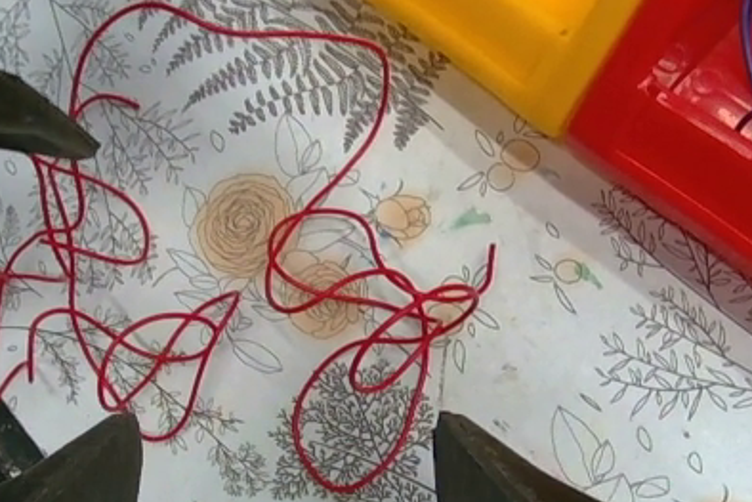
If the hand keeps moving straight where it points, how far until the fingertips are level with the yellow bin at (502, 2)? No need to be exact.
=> 5 in.
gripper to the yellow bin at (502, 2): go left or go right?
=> Right.
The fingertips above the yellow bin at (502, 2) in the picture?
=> No.
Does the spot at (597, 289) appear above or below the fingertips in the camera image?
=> Above.
